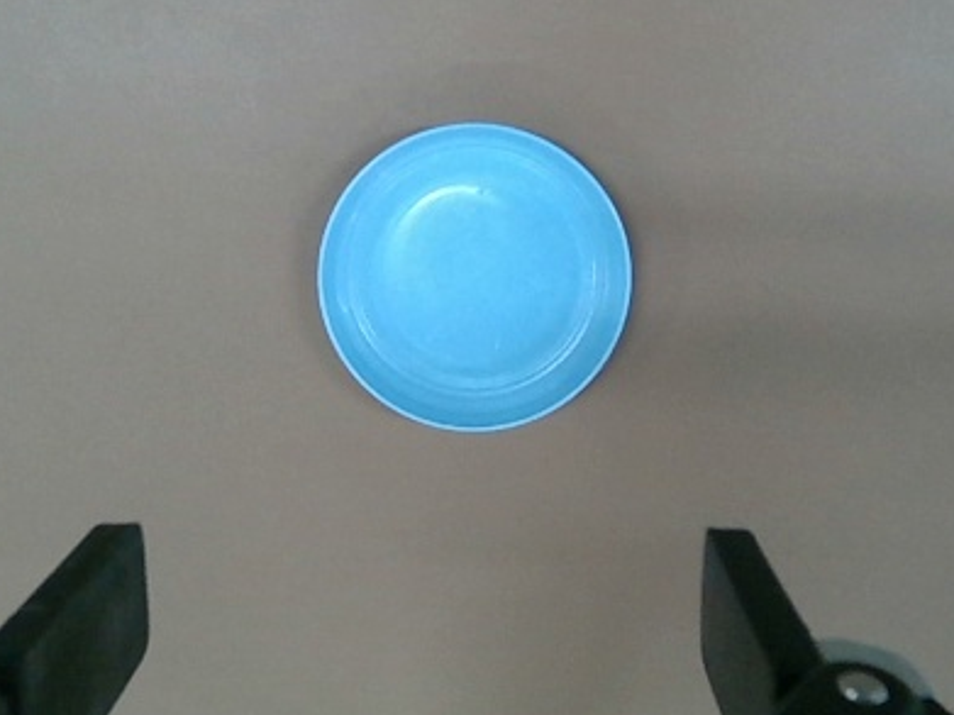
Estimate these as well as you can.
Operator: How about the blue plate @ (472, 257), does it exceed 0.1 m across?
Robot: yes
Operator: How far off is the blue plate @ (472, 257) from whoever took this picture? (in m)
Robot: 0.624
